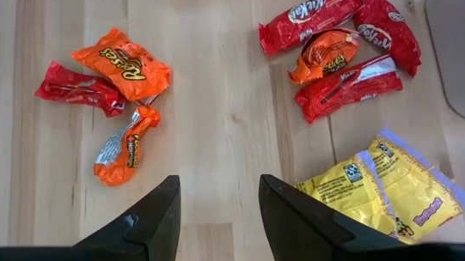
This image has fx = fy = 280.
- How far the fingers are from the yellow packet near [430, 200] in inches? Round it.
- 7 in.
- To center the gripper on the orange candy packet near [117, 57], go left or right?
- Left.
- Does reaching the red packet near [70, 88] mean moving the hand left or right?
- Left.
